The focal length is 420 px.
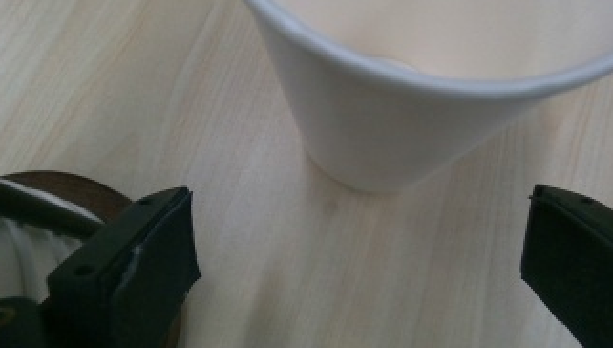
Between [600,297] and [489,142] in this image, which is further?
[489,142]

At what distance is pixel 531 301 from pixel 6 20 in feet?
0.841

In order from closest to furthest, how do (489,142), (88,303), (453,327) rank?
(88,303)
(453,327)
(489,142)

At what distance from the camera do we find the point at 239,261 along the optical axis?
0.161m

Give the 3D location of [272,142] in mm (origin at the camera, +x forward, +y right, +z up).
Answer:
(175, -14, 13)

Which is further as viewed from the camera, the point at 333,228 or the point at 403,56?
the point at 403,56

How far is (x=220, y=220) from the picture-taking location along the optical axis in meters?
0.165

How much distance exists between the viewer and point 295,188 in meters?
0.169

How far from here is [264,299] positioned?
0.156 m

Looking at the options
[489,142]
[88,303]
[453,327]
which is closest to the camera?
[88,303]

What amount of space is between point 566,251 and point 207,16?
0.174m

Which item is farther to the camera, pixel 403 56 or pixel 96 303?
pixel 403 56

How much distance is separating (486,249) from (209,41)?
14.9cm

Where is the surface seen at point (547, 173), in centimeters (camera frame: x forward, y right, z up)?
(17.1, 10.1, 0.0)

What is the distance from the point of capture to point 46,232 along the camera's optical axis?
0.096 meters

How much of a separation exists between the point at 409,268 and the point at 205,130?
10.1 centimetres

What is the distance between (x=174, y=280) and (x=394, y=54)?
0.469 ft

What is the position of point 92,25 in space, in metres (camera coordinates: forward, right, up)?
(0.193, -0.098, 0.068)

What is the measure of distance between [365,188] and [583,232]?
8.8 centimetres

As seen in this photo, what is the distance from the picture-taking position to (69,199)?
6.00 inches

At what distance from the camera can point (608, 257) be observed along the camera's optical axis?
0.070 m

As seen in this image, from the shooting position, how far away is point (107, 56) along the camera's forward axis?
18.8 centimetres

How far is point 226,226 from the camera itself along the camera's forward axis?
0.540 ft
